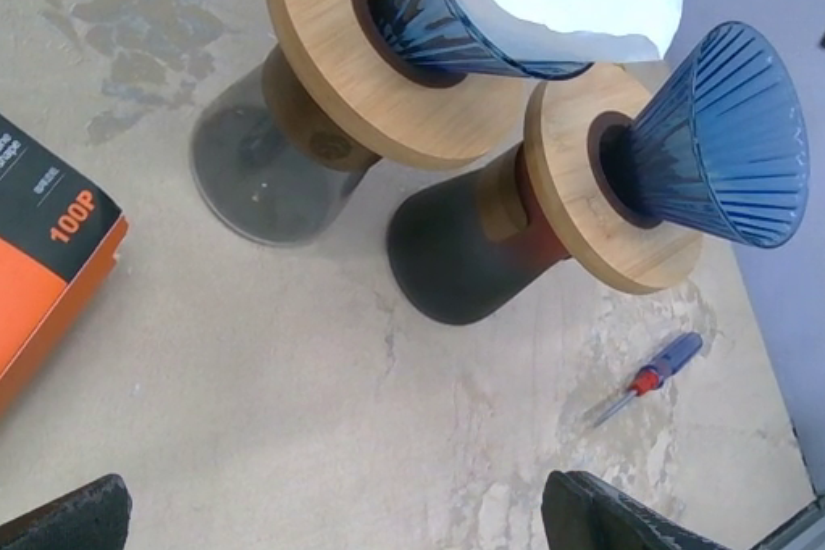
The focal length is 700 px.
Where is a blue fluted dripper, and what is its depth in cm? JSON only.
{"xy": [719, 129], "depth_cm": 30.6}
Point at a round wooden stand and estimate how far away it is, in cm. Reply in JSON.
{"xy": [428, 128], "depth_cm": 26.5}
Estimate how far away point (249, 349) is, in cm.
35.7
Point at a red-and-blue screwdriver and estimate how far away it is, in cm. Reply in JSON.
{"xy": [667, 363], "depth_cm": 53.9}
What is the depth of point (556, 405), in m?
0.478
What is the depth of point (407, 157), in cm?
26.4
